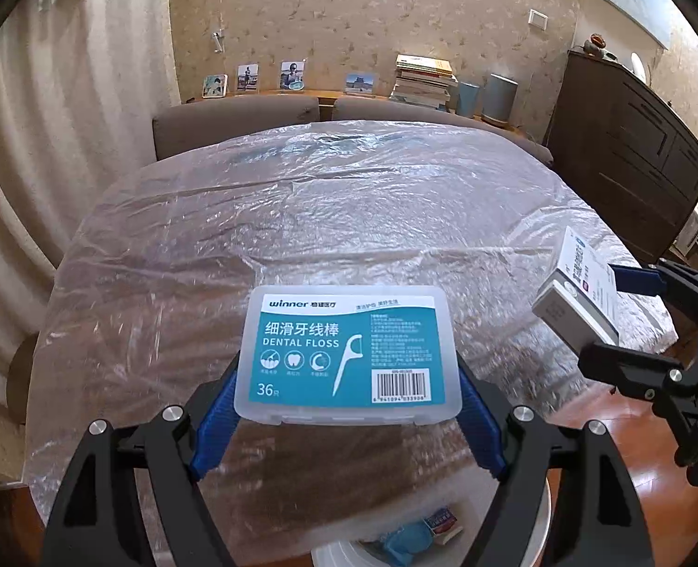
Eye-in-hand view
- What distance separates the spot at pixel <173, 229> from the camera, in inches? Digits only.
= 8.8
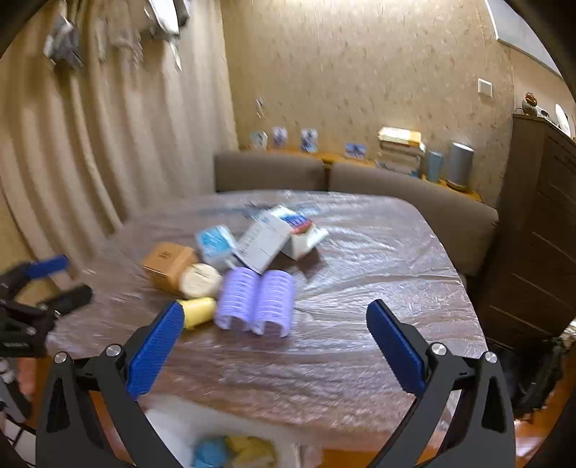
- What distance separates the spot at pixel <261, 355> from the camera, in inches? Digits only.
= 8.2
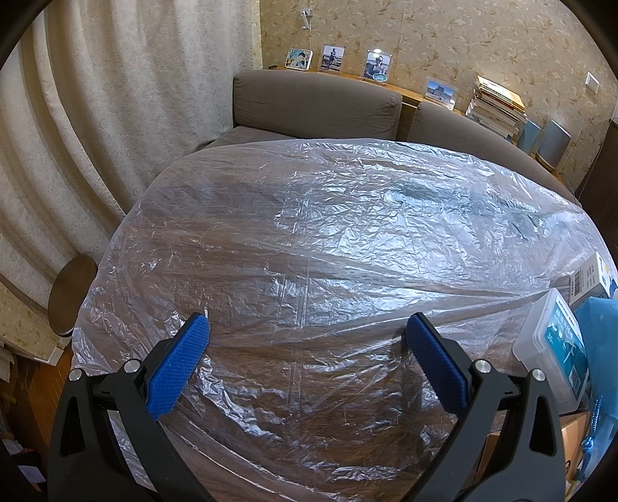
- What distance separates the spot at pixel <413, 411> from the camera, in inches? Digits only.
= 3.2
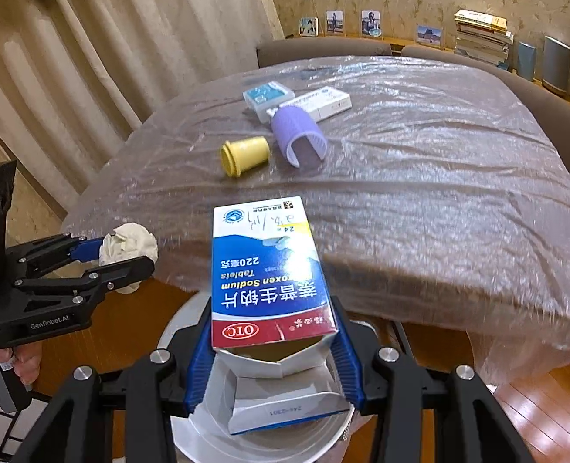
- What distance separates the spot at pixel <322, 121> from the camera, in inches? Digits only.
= 11.1
